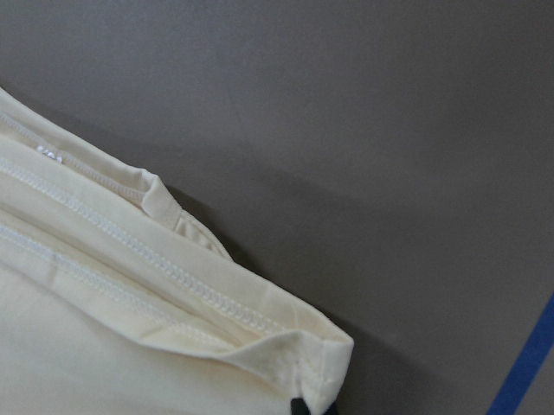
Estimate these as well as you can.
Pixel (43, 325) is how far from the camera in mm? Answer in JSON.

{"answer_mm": 217}

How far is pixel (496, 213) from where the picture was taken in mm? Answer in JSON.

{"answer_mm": 179}

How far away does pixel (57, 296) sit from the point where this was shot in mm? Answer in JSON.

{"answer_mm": 216}

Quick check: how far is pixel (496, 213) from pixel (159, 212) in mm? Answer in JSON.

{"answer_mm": 160}

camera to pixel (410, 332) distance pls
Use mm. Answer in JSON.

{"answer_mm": 189}

